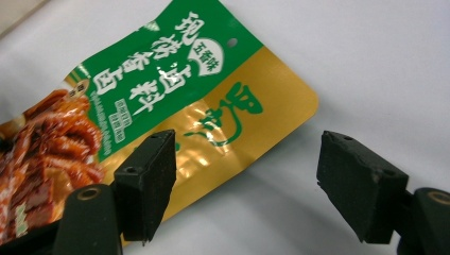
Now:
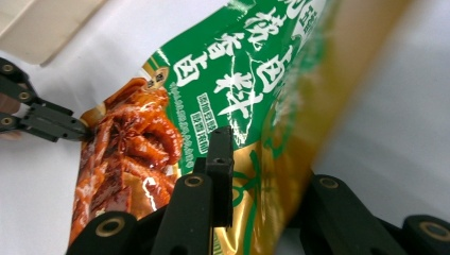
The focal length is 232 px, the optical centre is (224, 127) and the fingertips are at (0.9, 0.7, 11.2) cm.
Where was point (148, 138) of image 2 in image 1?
[70, 137]
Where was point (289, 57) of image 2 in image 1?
[187, 74]
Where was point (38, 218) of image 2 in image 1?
out of view
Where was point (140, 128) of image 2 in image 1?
[63, 130]
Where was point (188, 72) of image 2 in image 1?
[106, 83]
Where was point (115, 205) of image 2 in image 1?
[36, 197]
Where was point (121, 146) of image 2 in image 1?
[43, 147]
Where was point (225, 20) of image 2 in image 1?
[136, 42]
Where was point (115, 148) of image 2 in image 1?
[36, 150]
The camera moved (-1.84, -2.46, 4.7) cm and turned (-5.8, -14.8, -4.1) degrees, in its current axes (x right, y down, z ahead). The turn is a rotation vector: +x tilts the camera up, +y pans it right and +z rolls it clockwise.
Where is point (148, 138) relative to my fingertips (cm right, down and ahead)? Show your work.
Same point in image 1: (70, 137)
Lens distortion: small
Without the rotation = (70, 137) rotated by (5.8, 14.8, 4.1) degrees = (145, 106)
Parallax in y = 106 − 138 = -32 px
Pixels from centre = 106 − 127 = -21 px
Depth = (focal length × move down − pixels from centre × move ahead) / parallax = (232 × (-2.46) − (-21) × 4.7) / (-32) = (-570.72 − (-98.7)) / (-32) = -472.02 / (-32) = 14.8 cm
Right of the camera = (x − centre x) × depth / focal length = (148 − 224) × 14.8 / 232 = -4.8 cm
Down from the camera = (y − centre y) × depth / focal length = (138 − 127) × 14.8 / 232 = 0.7 cm
Offset = (right, down, depth) − fingertips = (-4.8, 0.7, 14.8) − (0.9, 0.7, 11.2) = (-5.7, 0.0, 3.6) cm
Between the fingers? no
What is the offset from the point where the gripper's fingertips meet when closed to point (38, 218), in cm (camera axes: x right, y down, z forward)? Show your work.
Same point in image 1: out of view, so can't triangulate
Estimated depth ≈ 18.8 cm
Right of the camera ≈ -15.3 cm
Down from the camera ≈ 7.5 cm
Offset = (right, down, depth) − fingertips = (-15.3, 7.5, 18.8) − (0.9, 0.7, 11.2) = (-16.2, 6.8, 7.6) cm
Between the fingers? no
